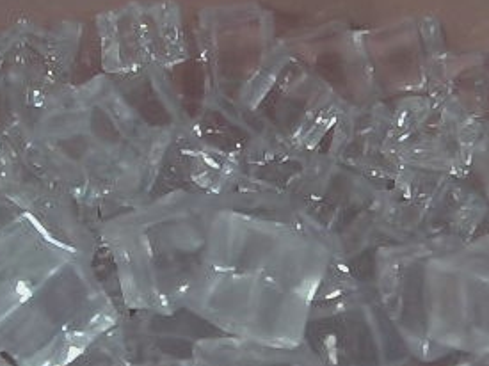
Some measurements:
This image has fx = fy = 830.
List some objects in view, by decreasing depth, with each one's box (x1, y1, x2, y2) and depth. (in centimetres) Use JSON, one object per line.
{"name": "clear ice cube", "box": [197, 2, 274, 96], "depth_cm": 26.0}
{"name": "clear ice cube", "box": [356, 18, 445, 98], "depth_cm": 24.4}
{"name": "clear ice cube", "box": [238, 46, 350, 149], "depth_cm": 24.4}
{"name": "clear ice cube", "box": [96, 0, 188, 75], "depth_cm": 24.0}
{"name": "clear ice cube", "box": [101, 190, 210, 314], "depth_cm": 18.8}
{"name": "clear ice cube", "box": [190, 210, 329, 348], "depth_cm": 18.1}

